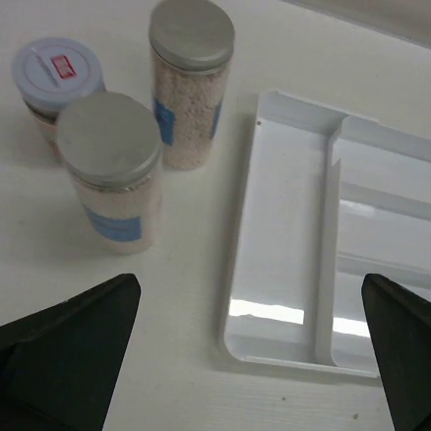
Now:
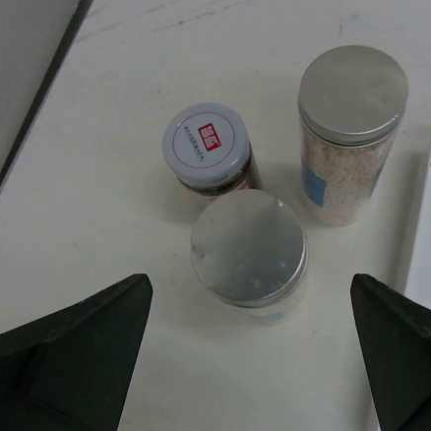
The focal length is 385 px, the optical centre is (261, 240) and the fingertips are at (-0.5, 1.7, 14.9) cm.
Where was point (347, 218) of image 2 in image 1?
[194, 161]
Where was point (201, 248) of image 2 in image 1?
[66, 138]
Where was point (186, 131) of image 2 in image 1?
[38, 59]
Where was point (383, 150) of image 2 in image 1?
[219, 84]
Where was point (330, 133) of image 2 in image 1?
[176, 58]
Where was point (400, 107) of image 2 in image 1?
[230, 45]
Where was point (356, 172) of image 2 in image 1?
[199, 103]
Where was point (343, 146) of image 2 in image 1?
[188, 71]
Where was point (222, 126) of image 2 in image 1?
[77, 60]
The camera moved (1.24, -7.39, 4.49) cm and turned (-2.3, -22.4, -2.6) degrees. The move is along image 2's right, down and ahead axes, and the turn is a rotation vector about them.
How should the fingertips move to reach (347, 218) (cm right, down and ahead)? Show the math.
In image 1: (194, 161)
Lens distortion: small
Corrected for the turn = (194, 161) rotated by (2.3, 22.4, 2.6) degrees = (351, 144)
Shift in y = 144 - 218 = -74 px
Pixels from centre = 144 - 240 = -96 px
Depth = (focal length * move down - pixels from centre * move ahead) / shift = (385 * (-7.39) - (-96) * 4.49) / (-74) = (-2845.15 - (-431.04)) / (-74) = -2414.11 / (-74) = 32.6 cm
Right of the camera = (x - centre x) * depth / focal length = (347 - 261) * 32.6 / 385 = 7.3 cm
Down from the camera = (y - centre y) * depth / focal length = (218 - 240) * 32.6 / 385 = -1.9 cm
From the fingertips = (right, down, depth) - fingertips = (7.3, -1.9, 32.6) - (-0.5, 1.7, 14.9) = (7.8, -3.6, 17.7) cm
Would the fingertips close on that exact spot? no
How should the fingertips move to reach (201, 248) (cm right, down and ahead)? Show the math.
In image 1: (66, 138)
Lens distortion: small
Corrected for the turn = (66, 138) rotated by (2.3, 22.4, 2.6) degrees = (234, 128)
Shift in y = 128 - 248 = -120 px
Pixels from centre = 128 - 240 = -112 px
Depth = (focal length * move down - pixels from centre * move ahead) / shift = (385 * (-7.39) - (-112) * 4.49) / (-120) = (-2845.15 - (-502.88)) / (-120) = -2342.27 / (-120) = 19.5 cm
Right of the camera = (x - centre x) * depth / focal length = (201 - 261) * 19.5 / 385 = -3.0 cm
Down from the camera = (y - centre y) * depth / focal length = (248 - 240) * 19.5 / 385 = 0.4 cm
From the fingertips = (right, down, depth) - fingertips = (-3.0, 0.4, 19.5) - (-0.5, 1.7, 14.9) = (-2.5, -1.3, 4.6) cm
Would the fingertips close on that exact spot? no
